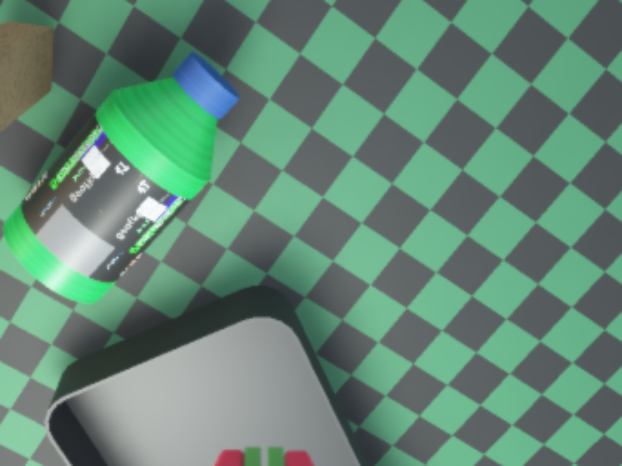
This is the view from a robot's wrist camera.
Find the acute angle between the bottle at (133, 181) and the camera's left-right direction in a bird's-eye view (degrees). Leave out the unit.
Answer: 45
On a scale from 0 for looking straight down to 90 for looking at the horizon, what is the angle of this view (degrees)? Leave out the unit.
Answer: 21
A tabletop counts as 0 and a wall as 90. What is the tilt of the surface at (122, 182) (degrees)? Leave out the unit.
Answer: 4
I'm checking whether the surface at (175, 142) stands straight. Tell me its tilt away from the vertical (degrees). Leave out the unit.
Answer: 53
